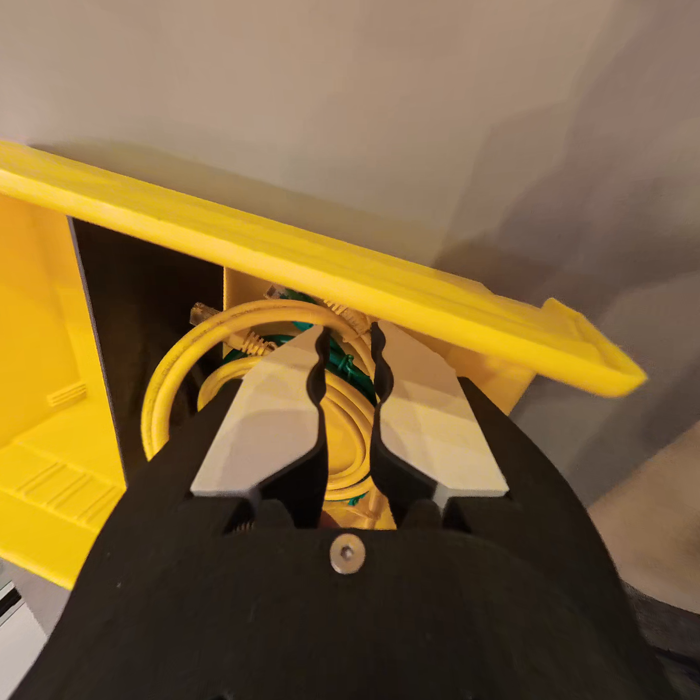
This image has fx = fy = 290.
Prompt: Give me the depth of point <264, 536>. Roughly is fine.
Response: 5 cm.

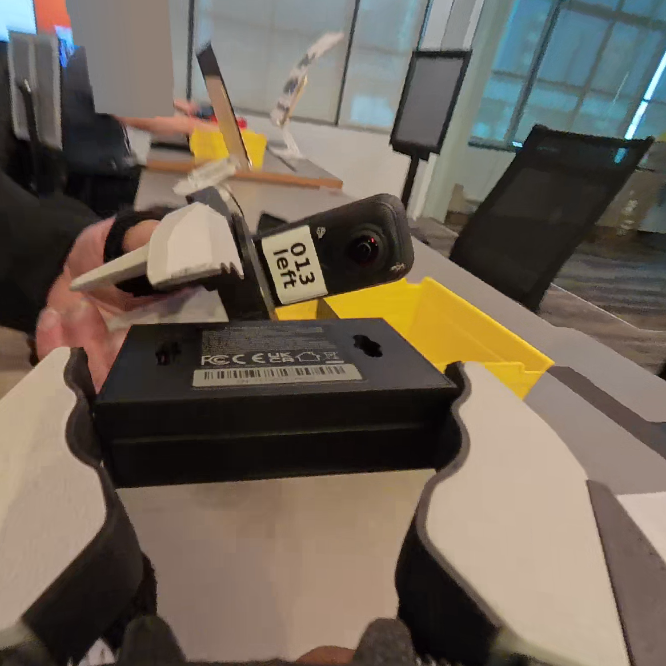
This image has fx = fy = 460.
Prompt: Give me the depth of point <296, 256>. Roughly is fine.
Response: 26 cm.

